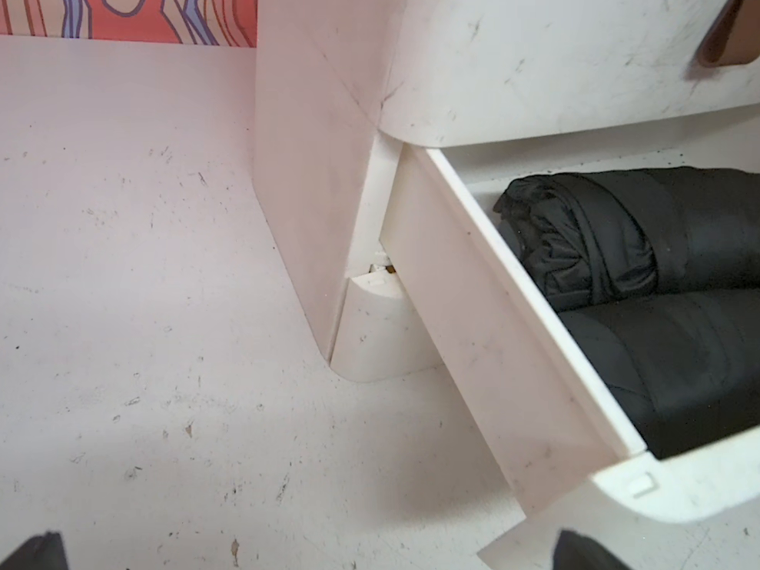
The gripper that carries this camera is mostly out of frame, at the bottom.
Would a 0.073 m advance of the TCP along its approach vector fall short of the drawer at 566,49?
yes
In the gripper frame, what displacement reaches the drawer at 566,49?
90 mm right / 72 mm up / 129 mm forward
